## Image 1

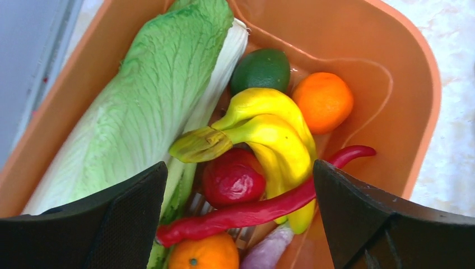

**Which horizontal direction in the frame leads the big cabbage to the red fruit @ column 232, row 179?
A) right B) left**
A)

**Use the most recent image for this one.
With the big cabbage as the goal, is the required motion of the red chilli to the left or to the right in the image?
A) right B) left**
B)

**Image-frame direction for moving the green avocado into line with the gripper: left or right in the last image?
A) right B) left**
B)

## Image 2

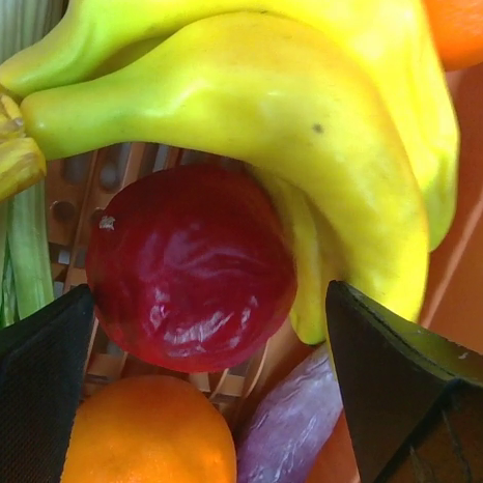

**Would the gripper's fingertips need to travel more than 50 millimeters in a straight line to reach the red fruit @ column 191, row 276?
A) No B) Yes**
A)

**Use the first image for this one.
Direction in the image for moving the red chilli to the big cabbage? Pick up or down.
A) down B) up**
B)

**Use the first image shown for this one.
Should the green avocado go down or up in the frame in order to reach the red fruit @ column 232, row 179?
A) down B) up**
A)

